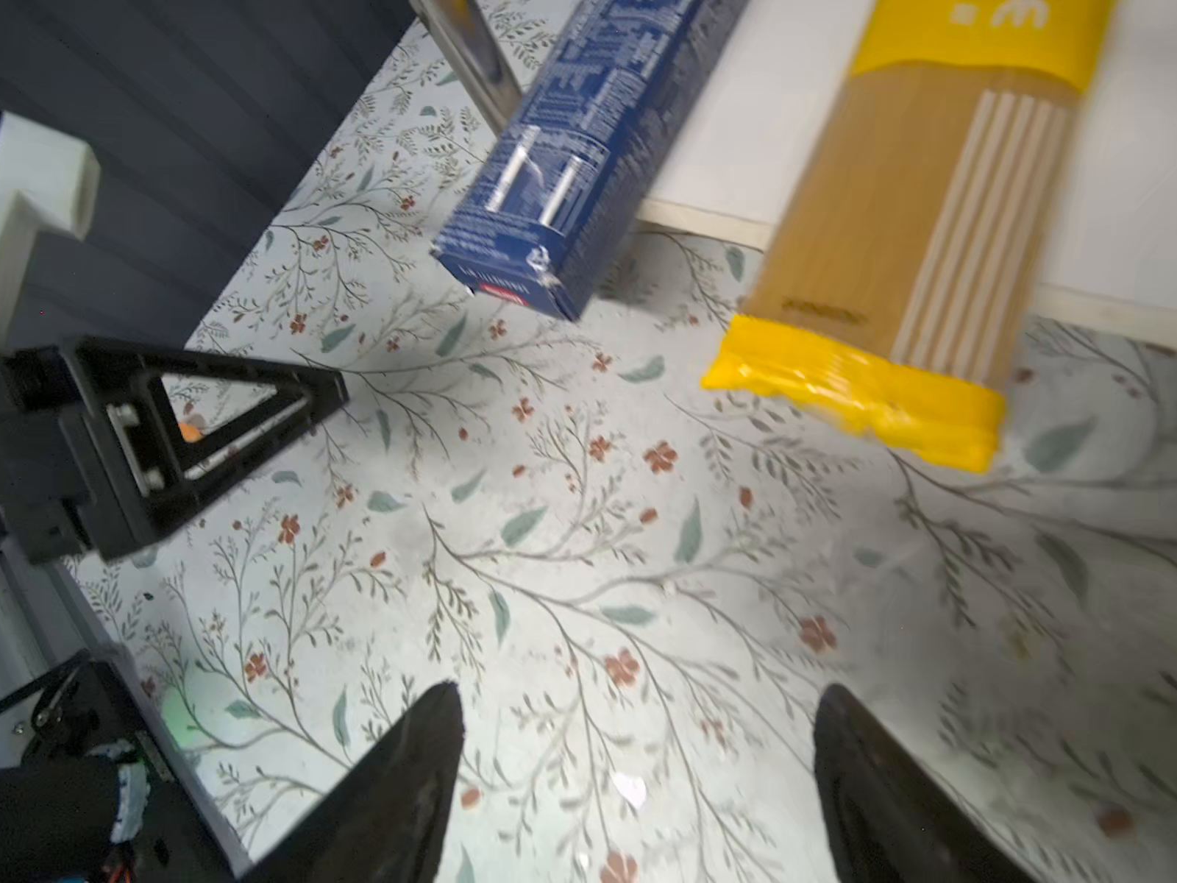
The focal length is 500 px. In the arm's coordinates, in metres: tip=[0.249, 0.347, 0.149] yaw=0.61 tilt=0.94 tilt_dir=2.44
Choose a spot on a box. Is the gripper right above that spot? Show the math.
Box: at (538, 225)
Where the gripper would land: (737, 690)
Offset right in the picture: about -0.051 m
Offset up in the picture: about 0.160 m
Picture right, in the arm's axes = (cos(yaw), sin(yaw)) = (cos(0.61), sin(0.61)) = (0.820, 0.573)
Picture up, in the arm's axes = (-sin(yaw), cos(yaw)) = (-0.573, 0.820)
Move = offset right * picture right + offset up * picture up = -0.051 * (0.820, 0.573) + 0.160 * (-0.573, 0.820) = (-0.134, 0.102) m
Target = tip + move = (0.249, 0.347) + (-0.134, 0.102) = (0.115, 0.449) m
Length of the move = sqrt((-0.134)^2 + 0.102^2) = 0.168 m
Lined up (within 0.02 m)? 0.168 >= 0.02, so no
